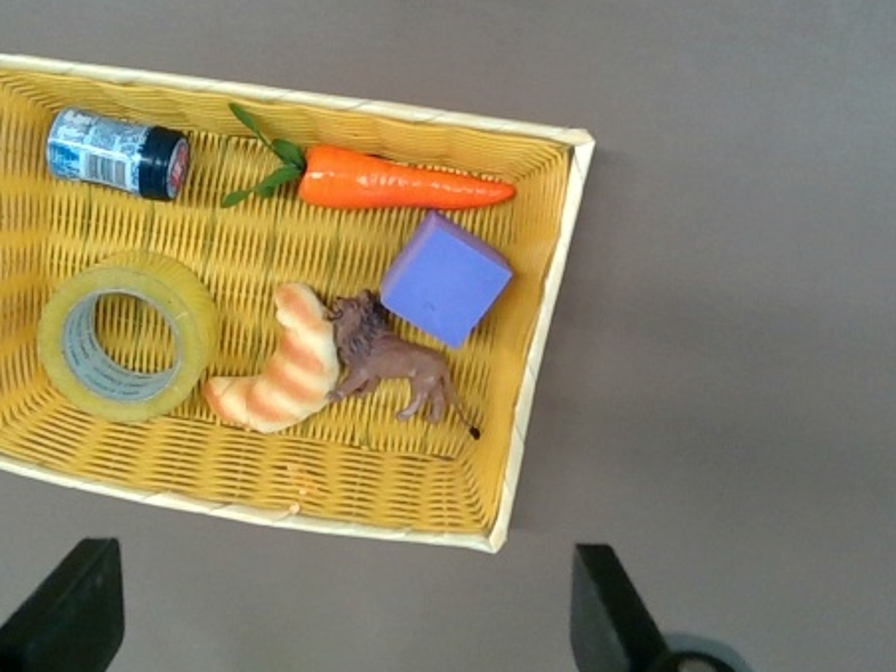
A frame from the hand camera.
- From the camera, how far is the carrot at [341, 179]? [metres]
- The carrot at [341, 179] appears at a camera distance of 0.499 meters.
- Is the robot's tool lined up with the carrot at [341, 179], allowing 0.05 meters of error?
- no
- Looking at the gripper, is the tape at [119, 393] off to its left or its right?
- Compared with the jaws, the tape at [119, 393] is off to the left.
- find the forward offset of the tape at [119, 393] from the fingertips along the approach axis
[metres]
- Only counting the approach direction, the tape at [119, 393] is forward of the fingertip plane by 0.369 meters.
